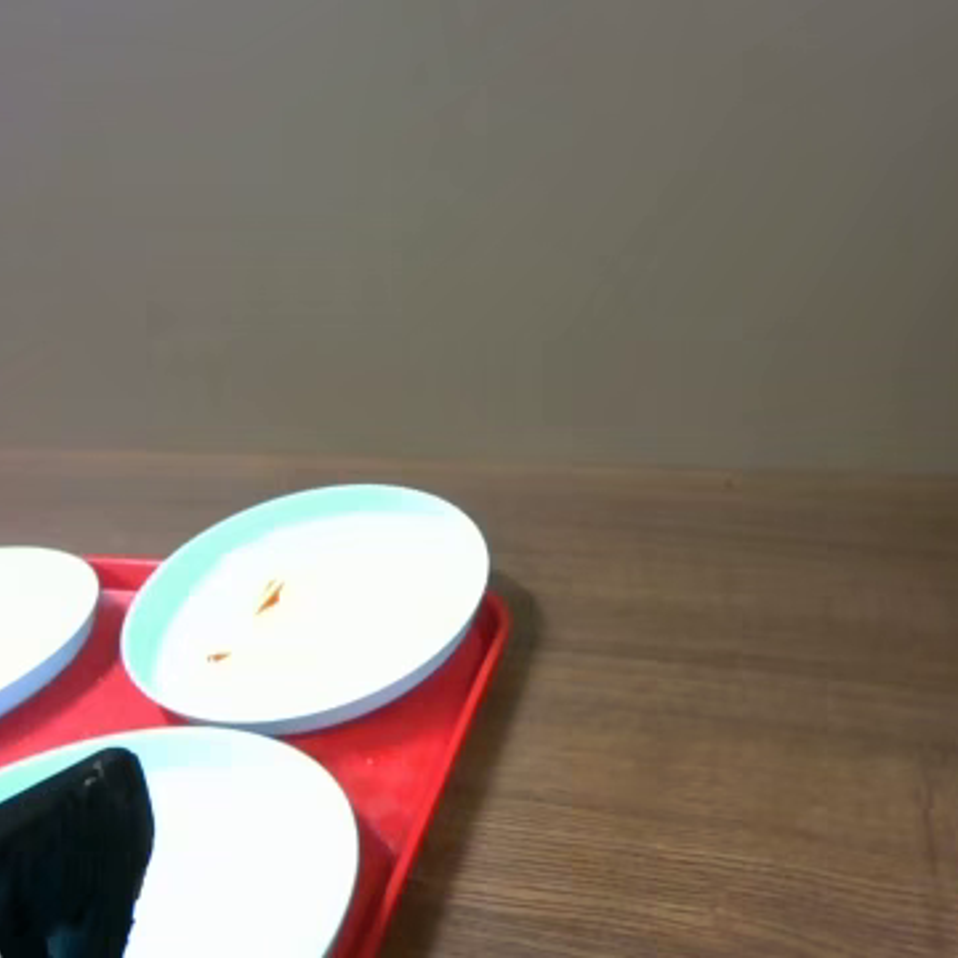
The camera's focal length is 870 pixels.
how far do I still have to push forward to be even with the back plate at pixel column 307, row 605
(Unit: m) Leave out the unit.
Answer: 0.310
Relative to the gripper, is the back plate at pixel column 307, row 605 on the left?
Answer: yes
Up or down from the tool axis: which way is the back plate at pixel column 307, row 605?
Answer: down
